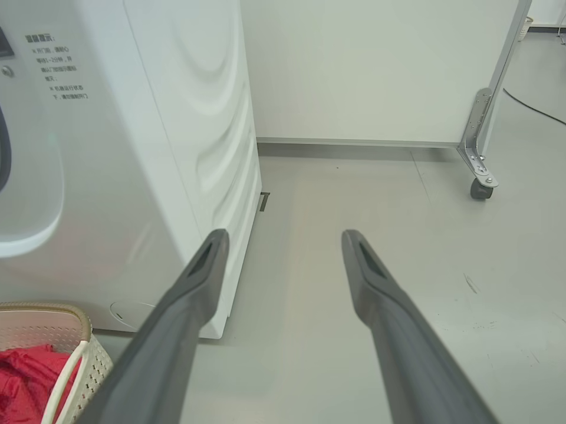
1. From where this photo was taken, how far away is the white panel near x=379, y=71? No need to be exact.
30 in
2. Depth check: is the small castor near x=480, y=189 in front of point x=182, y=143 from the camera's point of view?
nope
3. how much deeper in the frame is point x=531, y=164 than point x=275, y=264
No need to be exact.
10 in
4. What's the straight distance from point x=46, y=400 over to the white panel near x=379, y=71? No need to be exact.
36 in
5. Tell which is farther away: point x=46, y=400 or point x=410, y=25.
point x=410, y=25
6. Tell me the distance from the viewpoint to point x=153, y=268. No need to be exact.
14 in
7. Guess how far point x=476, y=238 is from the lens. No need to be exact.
26 in
